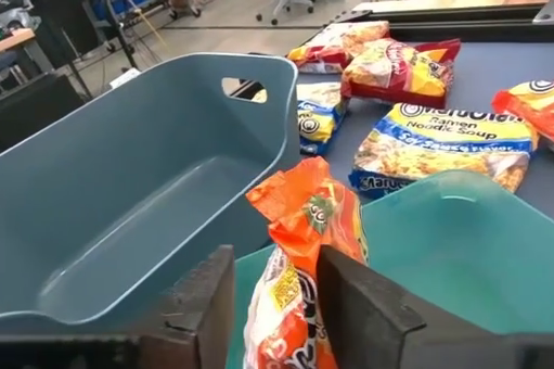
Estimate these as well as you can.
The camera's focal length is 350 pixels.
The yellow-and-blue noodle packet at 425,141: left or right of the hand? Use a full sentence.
From the hand's current position, the yellow-and-blue noodle packet at 425,141 is to the right.
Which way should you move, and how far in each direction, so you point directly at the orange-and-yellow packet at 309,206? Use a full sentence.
In its own frame, the gripper should go toward the orange-and-yellow packet at 309,206 by 0.010 meters right and 0.017 meters up.
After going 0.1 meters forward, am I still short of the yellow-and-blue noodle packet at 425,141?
Yes.
